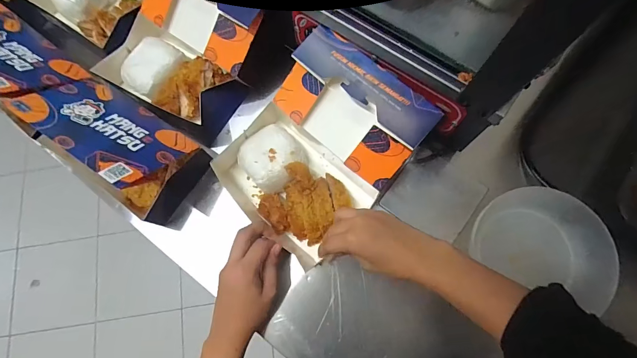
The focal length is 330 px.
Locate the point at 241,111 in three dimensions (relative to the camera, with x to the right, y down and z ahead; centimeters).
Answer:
(-11.3, -9.9, 48.5)

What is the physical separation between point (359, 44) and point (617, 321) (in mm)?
481

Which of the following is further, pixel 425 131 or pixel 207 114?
pixel 207 114

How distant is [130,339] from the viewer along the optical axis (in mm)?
1225

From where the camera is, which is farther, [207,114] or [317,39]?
[207,114]

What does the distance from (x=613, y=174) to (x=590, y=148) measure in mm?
54

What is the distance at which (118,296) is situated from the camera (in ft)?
4.137

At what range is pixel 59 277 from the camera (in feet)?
4.006

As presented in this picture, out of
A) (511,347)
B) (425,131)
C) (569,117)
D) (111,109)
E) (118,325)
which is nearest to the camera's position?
(511,347)

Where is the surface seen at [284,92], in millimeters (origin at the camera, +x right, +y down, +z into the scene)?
(-42, -106, 411)

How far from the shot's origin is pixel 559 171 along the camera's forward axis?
21.18 inches

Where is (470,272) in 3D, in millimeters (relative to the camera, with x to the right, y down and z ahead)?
(133, 82, 292)

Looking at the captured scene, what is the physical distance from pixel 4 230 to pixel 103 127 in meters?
1.688

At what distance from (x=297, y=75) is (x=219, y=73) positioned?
0.126 metres

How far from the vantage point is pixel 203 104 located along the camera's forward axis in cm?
45.8

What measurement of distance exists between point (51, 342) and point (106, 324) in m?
0.181

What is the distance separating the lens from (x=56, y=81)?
1.332 feet

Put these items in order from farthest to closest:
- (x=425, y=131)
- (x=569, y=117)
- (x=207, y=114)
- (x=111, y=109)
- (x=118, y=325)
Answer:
(x=118, y=325) > (x=569, y=117) > (x=207, y=114) > (x=111, y=109) > (x=425, y=131)

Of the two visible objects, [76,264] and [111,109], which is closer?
[111,109]

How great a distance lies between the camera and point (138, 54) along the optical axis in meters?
0.446

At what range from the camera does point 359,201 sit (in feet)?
1.434

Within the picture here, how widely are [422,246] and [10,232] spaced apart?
76.58 inches

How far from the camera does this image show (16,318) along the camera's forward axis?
1.177m
